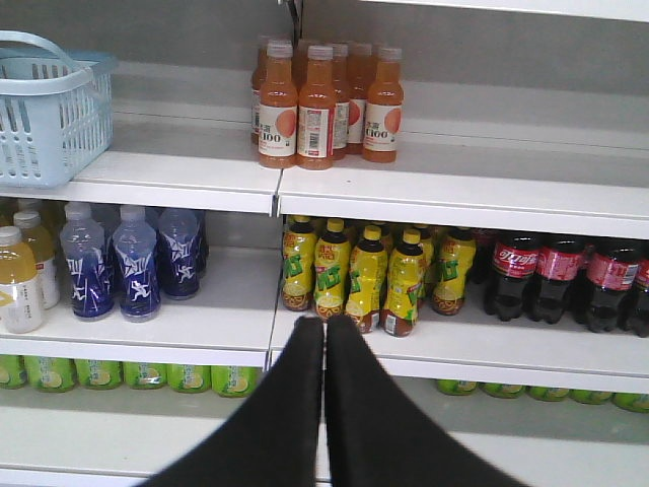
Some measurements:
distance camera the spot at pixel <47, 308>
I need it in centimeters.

93.0 centimeters

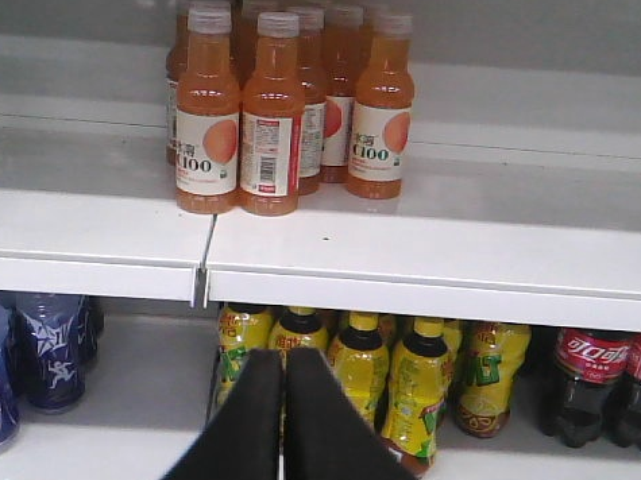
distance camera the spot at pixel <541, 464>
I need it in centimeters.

83.3 centimeters

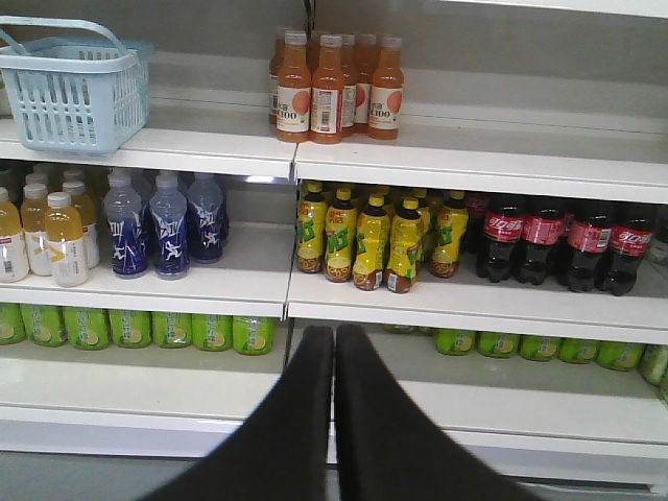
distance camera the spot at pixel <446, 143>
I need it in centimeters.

108.0 centimeters

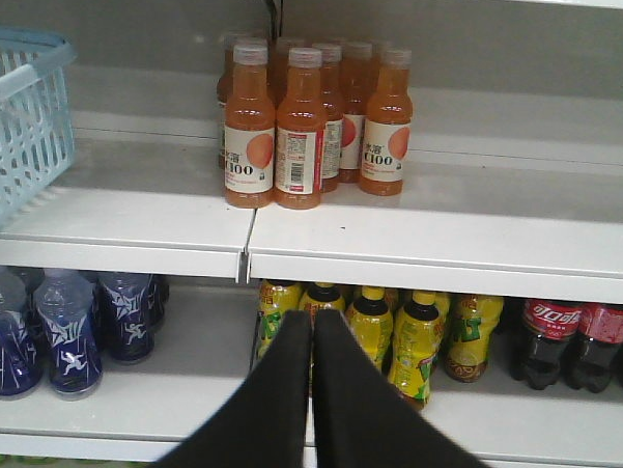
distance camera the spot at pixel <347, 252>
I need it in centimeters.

58.2 centimeters

